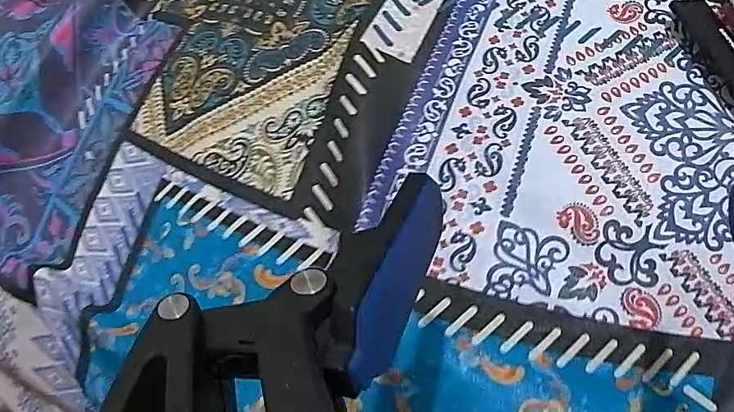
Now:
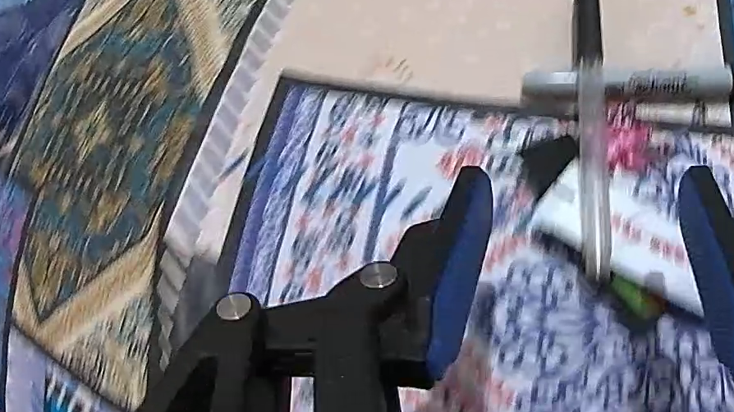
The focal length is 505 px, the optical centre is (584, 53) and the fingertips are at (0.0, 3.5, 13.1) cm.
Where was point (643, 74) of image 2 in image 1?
out of view
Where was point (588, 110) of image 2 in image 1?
out of view
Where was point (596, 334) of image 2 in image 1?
[723, 136]
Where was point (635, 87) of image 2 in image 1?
out of view
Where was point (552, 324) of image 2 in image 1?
[691, 126]
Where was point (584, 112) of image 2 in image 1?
out of view
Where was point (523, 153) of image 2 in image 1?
[672, 11]
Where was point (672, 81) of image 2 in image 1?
out of view
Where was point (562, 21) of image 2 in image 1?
out of view
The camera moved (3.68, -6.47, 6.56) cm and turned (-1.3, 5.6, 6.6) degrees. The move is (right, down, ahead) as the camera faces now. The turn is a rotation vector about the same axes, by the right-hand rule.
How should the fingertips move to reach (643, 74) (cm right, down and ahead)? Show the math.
Match in image 1: out of view, so can't triangulate
Depth ≈ 19.6 cm
Right of the camera = (x − centre x) × depth / focal length = (643 − 584) × 19.6 / 505 = 2.3 cm
Down from the camera = (y − centre y) × depth / focal length = (74 − 53) × 19.6 / 505 = 0.8 cm
From the fingertips = (right, down, depth) − fingertips = (2.3, 0.8, 19.6) − (0.0, 3.5, 13.1) = (2.3, -2.7, 6.5) cm
Would closing now pinch that exact spot? no
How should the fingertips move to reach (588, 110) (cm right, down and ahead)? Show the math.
Match in image 1: out of view, so can't triangulate
Depth ≈ 18.0 cm
Right of the camera = (x − centre x) × depth / focal length = (588 − 584) × 18.0 / 505 = 0.1 cm
Down from the camera = (y − centre y) × depth / focal length = (110 − 53) × 18.0 / 505 = 2.0 cm
From the fingertips = (right, down, depth) − fingertips = (0.1, 2.0, 18.0) − (0.0, 3.5, 13.1) = (0.1, -1.5, 4.9) cm
Would closing now pinch that exact spot? no
